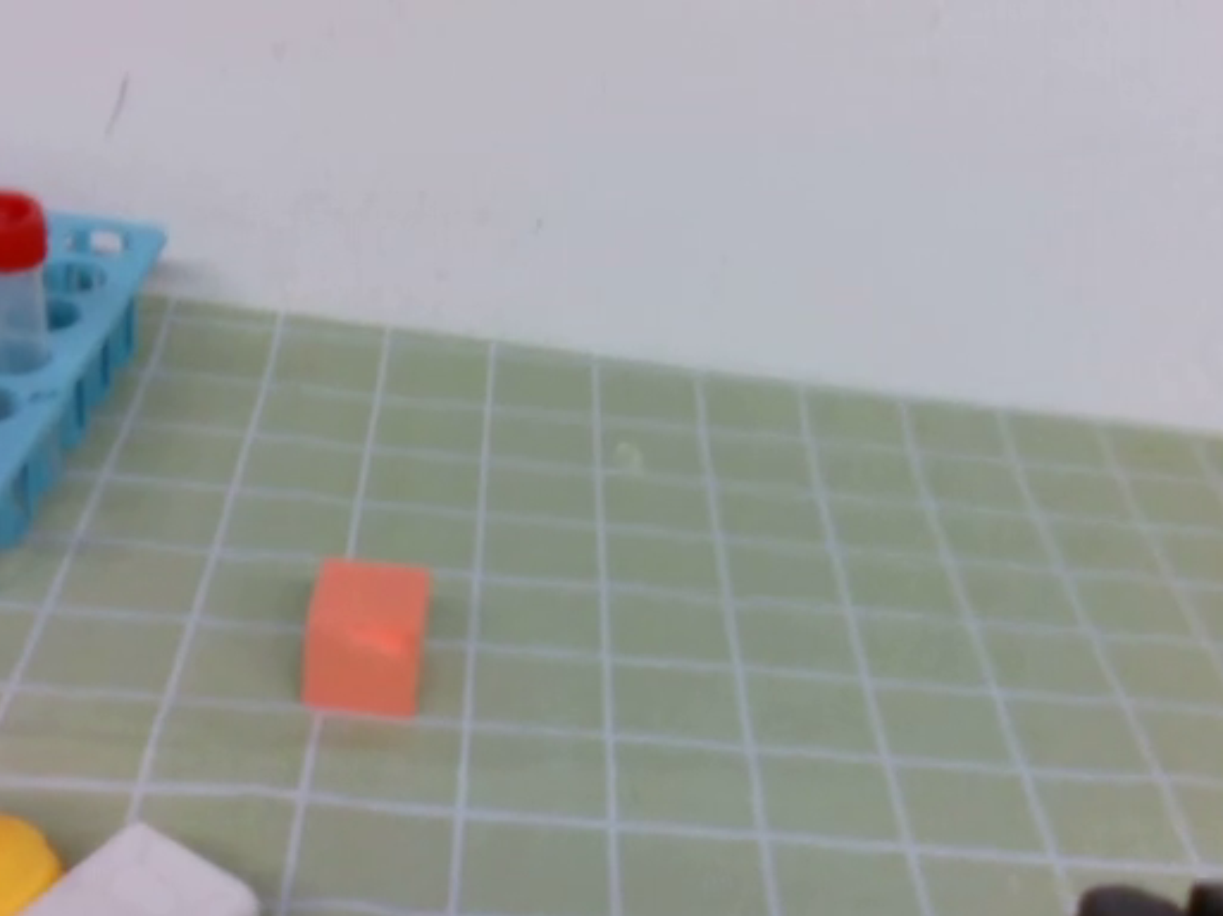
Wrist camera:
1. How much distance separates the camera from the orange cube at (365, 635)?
roughly 0.467 m
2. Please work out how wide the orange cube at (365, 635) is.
roughly 0.038 m
